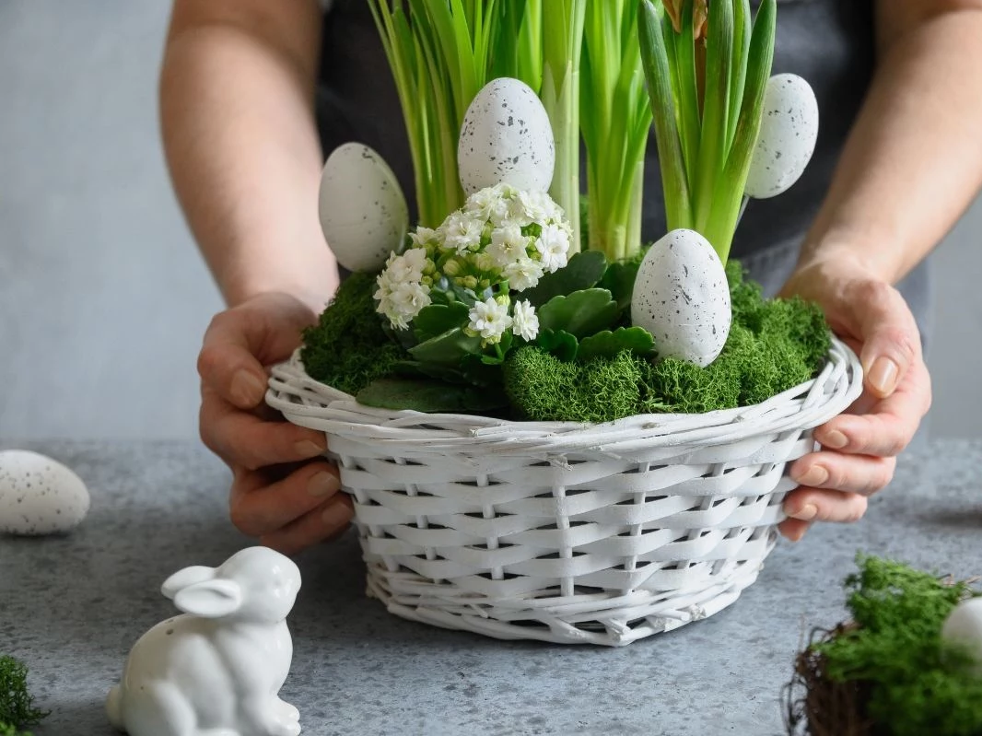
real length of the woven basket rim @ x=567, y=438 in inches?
About 9.4 inches.

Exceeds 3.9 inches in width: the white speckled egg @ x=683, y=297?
No.

